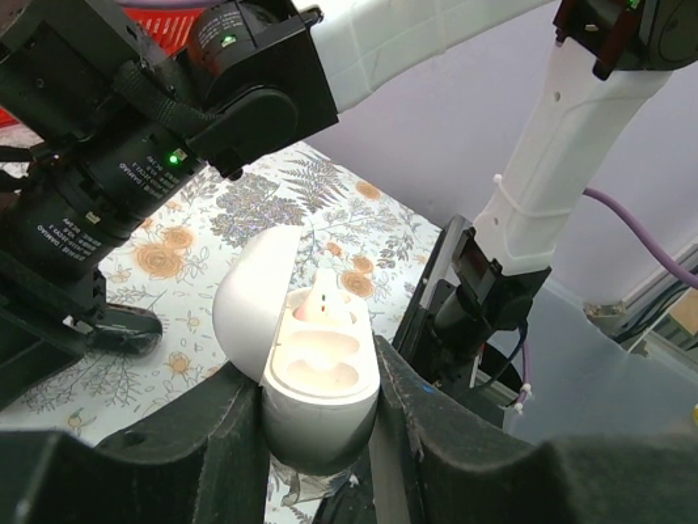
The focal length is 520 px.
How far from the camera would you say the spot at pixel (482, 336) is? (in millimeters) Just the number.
542

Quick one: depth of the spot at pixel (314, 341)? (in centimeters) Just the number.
10.9

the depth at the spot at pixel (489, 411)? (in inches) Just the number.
21.0

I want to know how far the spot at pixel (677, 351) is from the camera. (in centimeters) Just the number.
82.4

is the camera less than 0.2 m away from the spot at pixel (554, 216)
no

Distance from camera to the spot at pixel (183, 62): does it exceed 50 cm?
no

